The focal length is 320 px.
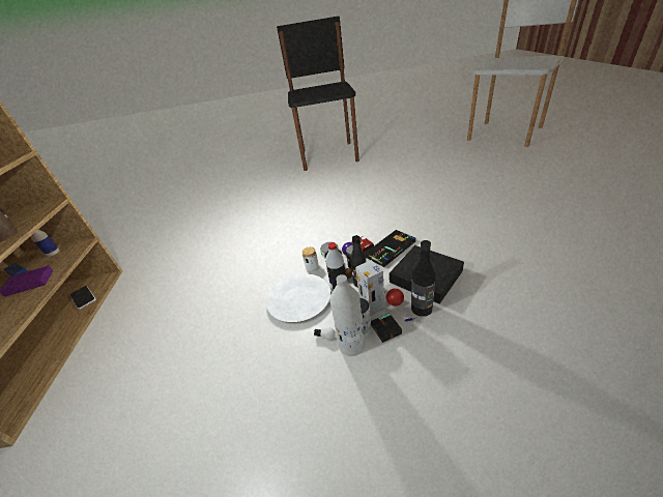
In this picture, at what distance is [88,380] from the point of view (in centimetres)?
109.7

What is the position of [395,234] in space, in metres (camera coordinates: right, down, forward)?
(0.301, -0.066, 1.493)

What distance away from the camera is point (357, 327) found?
962mm

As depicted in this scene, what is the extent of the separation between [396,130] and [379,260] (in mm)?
1721

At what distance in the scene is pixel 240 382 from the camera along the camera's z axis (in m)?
1.01

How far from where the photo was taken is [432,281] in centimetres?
102.6

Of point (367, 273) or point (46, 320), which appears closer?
point (367, 273)

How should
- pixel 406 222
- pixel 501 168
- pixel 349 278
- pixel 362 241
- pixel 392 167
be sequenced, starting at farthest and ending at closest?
1. pixel 392 167
2. pixel 501 168
3. pixel 406 222
4. pixel 362 241
5. pixel 349 278

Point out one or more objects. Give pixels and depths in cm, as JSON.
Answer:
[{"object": "box", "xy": [390, 247], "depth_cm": 141.9}, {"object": "jar", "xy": [310, 259], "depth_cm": 134.8}]

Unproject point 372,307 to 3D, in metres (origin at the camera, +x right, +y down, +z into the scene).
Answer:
(0.147, 0.210, 1.132)

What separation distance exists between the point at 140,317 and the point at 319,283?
758 mm

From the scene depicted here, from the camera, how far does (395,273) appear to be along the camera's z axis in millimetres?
1238

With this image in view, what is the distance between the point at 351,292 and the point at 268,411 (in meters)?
0.43

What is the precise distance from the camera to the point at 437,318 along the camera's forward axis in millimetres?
1110

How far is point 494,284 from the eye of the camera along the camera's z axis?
3.934ft

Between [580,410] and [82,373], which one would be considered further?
[82,373]

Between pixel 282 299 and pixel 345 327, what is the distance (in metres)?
0.41

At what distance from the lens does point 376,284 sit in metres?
1.08
